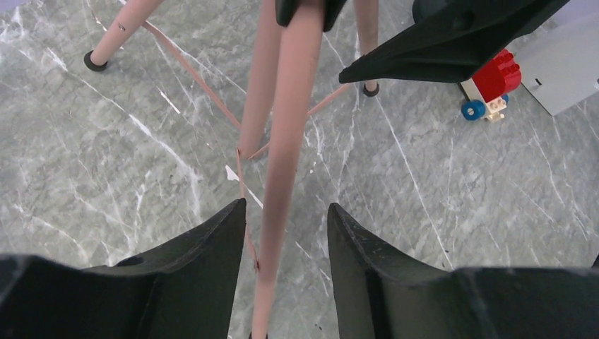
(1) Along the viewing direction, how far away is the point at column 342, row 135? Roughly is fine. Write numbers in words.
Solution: Thirty-eight centimetres.
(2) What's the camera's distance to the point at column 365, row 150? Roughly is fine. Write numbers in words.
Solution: Thirty-eight centimetres.
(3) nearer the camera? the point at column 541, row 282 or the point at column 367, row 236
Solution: The point at column 541, row 282.
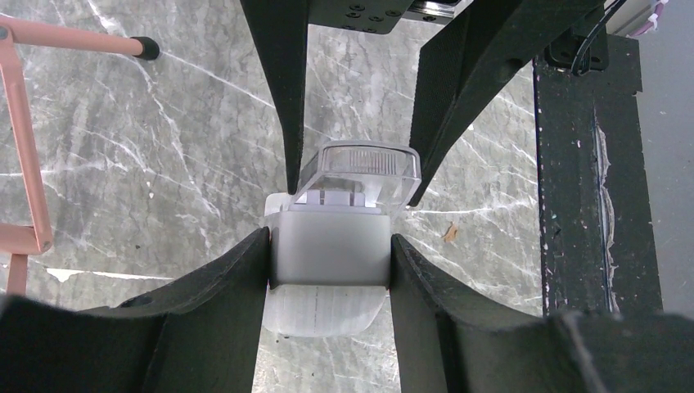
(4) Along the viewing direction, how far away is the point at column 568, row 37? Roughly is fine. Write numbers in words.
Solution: Thirty-eight centimetres.
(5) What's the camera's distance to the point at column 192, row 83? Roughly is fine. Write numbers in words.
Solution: Thirty-three centimetres.
